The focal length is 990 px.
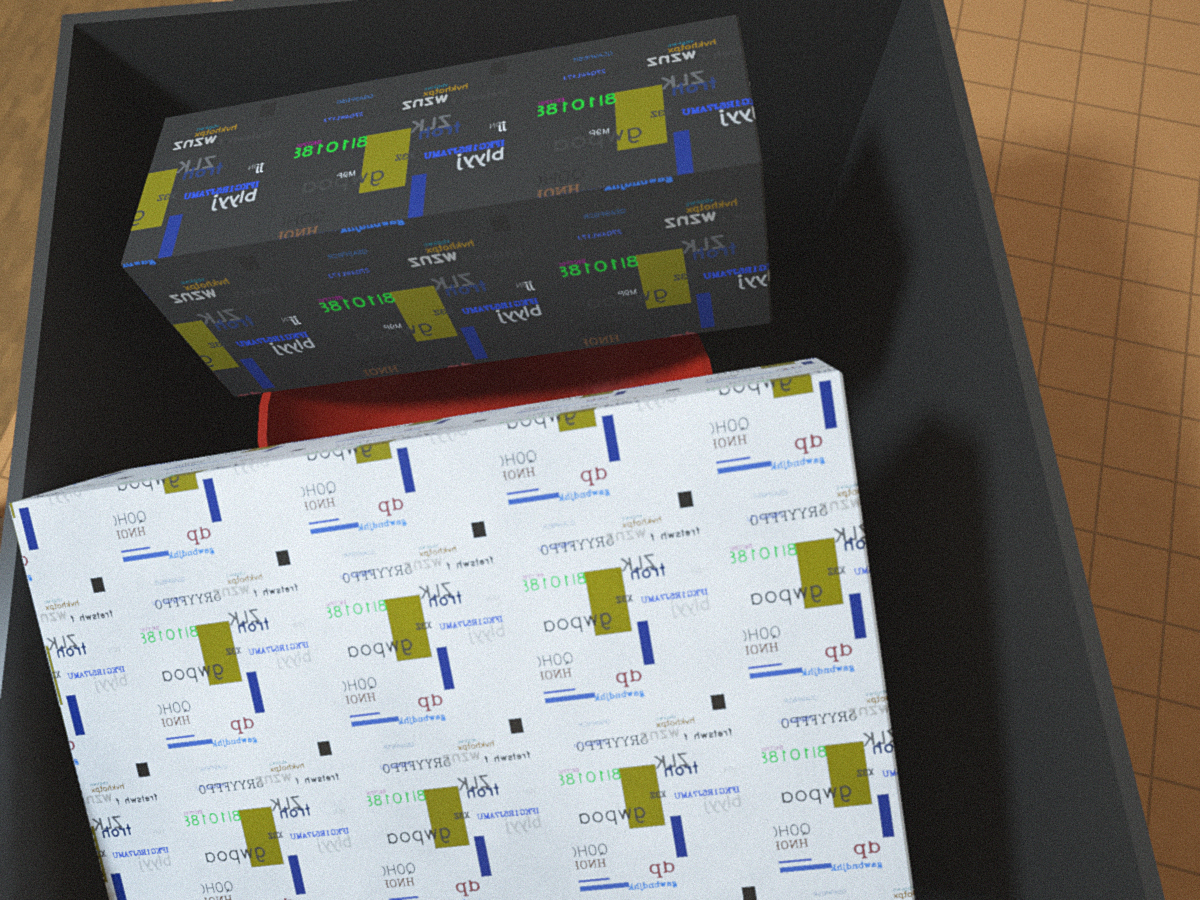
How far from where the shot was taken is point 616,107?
0.30 m

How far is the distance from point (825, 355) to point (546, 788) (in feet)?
1.06

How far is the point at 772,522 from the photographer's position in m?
0.25

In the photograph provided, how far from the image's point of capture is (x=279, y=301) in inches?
12.64

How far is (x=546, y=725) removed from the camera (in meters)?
0.26

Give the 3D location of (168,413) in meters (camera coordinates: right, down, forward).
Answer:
(-0.169, -0.014, 0.390)

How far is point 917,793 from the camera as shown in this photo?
0.43 m

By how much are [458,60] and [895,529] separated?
0.855 feet

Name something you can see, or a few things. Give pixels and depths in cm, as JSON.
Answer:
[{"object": "box", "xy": [486, 657], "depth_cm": 26.3}]

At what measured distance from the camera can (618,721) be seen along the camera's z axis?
0.26 meters

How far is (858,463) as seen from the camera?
478 millimetres

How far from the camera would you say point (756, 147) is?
28.1 cm

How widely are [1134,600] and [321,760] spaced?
0.40 meters

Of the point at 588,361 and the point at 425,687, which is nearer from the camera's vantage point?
the point at 425,687

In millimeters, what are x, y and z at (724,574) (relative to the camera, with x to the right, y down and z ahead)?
(32, 32, 253)

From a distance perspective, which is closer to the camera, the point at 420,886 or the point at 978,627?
the point at 420,886

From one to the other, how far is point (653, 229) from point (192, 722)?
193 millimetres

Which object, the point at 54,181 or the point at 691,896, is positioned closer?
the point at 691,896
